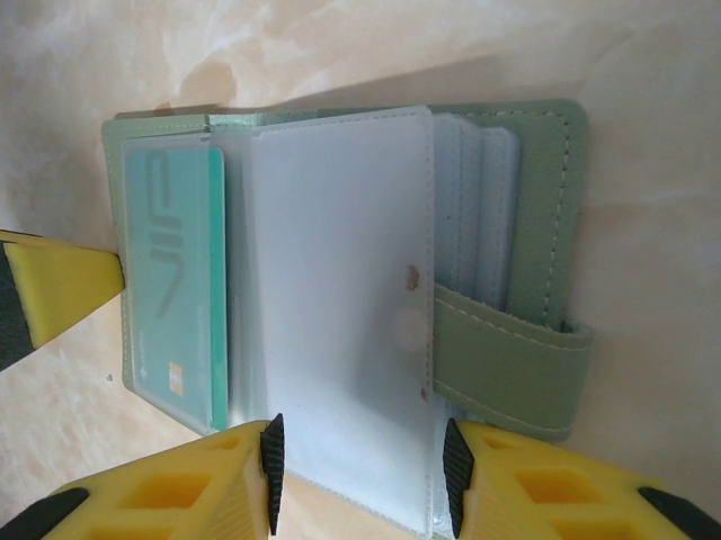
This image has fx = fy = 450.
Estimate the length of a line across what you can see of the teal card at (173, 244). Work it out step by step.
True size ≈ 9.0 cm
Edges: (172, 147), (177, 415)
Apparent size = sqrt((177 - 172)^2 + (415 - 147)^2) = 268 px
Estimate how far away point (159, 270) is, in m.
0.146
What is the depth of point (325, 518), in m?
0.136
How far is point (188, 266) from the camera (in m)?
0.136
